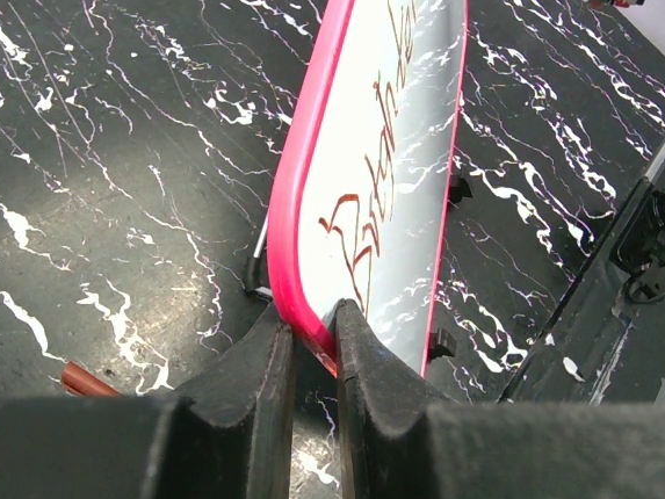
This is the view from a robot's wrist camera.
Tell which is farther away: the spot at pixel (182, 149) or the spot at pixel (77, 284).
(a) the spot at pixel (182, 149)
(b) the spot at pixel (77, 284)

a

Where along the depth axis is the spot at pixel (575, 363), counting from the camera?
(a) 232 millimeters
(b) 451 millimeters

b

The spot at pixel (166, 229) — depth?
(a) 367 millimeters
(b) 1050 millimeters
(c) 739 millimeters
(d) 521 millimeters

a

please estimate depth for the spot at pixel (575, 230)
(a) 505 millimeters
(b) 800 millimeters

a

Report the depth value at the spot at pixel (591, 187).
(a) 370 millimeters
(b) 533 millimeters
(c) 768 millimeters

b

